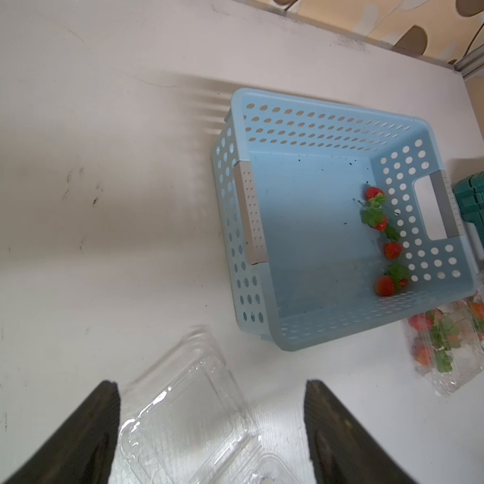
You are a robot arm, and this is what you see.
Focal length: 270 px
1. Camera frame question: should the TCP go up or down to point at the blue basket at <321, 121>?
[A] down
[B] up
B
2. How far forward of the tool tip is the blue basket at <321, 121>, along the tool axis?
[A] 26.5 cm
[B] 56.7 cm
A
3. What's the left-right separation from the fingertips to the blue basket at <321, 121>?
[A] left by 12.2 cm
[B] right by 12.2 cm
B
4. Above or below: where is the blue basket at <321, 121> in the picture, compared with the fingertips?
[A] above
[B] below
A
